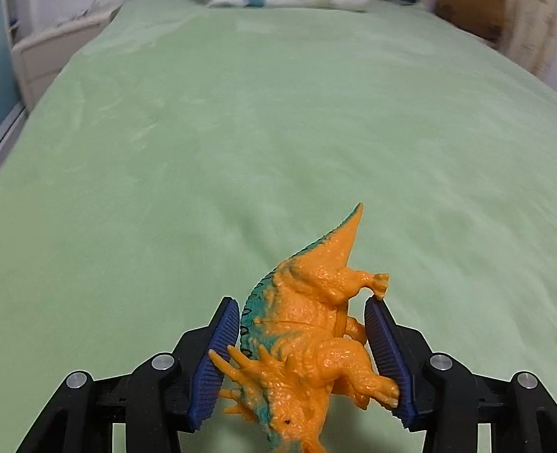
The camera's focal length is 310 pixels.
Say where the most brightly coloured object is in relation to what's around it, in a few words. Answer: between the two gripper fingers
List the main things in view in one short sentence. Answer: There is a toy dinosaur, a pair of dark gripper fingers and a pale green surface.
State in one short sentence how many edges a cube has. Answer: A cube has twelve edges.
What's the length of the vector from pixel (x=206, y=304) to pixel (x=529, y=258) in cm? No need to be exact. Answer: Approximately 28 cm.
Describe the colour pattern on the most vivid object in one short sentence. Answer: It is mostly orange with teal patches.
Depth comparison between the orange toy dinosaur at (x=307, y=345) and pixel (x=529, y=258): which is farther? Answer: Pixel (x=529, y=258).
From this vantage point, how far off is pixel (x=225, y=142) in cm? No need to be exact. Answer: Approximately 28 cm.
